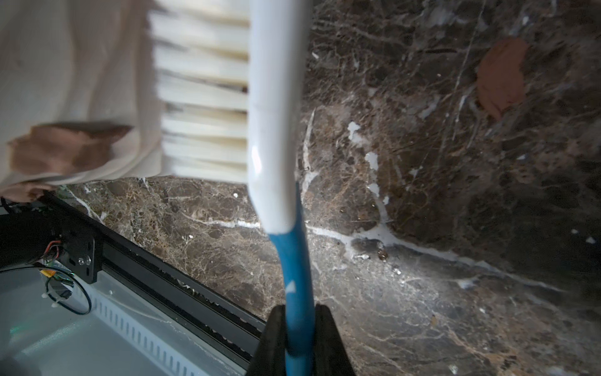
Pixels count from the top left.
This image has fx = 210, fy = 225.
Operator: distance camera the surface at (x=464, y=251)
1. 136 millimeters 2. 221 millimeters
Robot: 1
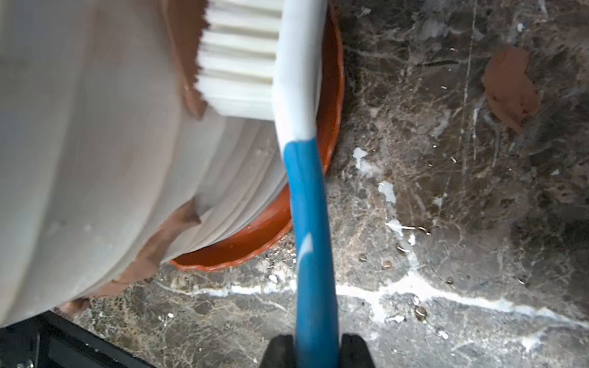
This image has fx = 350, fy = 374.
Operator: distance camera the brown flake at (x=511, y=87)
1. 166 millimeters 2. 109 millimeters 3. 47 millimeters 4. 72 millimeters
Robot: 1
